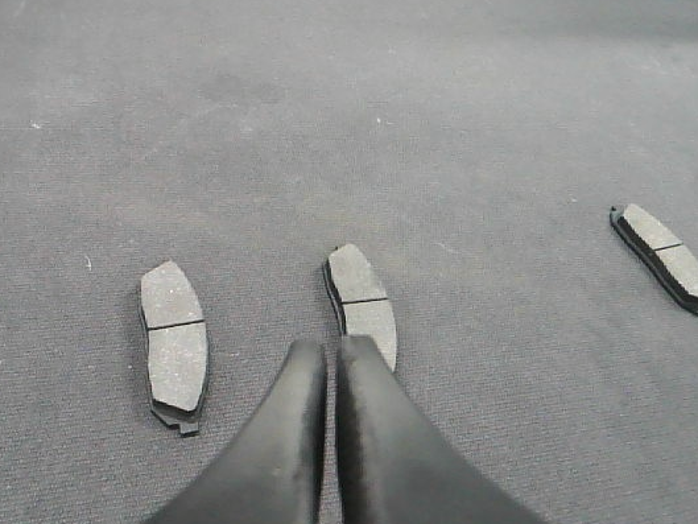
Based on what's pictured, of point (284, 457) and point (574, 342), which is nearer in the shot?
point (284, 457)

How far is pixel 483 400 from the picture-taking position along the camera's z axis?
16.11 inches

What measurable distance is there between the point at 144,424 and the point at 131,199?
0.168 meters

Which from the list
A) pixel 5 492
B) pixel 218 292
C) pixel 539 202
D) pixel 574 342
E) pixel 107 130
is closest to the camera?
pixel 5 492

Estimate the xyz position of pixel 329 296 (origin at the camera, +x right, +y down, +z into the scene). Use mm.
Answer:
(-13, 23, 432)

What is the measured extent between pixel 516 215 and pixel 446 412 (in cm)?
19.6

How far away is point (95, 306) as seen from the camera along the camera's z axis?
1.276ft

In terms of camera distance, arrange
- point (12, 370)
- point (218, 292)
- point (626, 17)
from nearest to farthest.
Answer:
point (12, 370)
point (218, 292)
point (626, 17)

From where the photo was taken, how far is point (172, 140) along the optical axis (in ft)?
1.630

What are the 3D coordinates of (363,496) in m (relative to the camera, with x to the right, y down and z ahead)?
(0.002, 0.026, 0.076)

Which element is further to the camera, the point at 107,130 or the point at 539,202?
the point at 539,202

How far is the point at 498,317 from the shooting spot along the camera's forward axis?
1.486ft

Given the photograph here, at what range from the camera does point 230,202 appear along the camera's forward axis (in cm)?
46.7

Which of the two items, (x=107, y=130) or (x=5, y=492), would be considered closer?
(x=5, y=492)

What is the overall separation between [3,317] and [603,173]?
19.38 inches

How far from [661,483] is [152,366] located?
0.303 m

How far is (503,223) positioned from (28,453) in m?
0.361

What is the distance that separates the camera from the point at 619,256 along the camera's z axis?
0.520 m

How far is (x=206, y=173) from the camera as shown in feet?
1.580

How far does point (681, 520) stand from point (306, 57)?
1.542ft

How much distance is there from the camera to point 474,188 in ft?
1.767

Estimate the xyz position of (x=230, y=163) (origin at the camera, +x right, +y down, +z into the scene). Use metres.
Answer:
(-0.092, -0.076, 0.495)

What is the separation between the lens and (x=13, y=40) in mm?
536
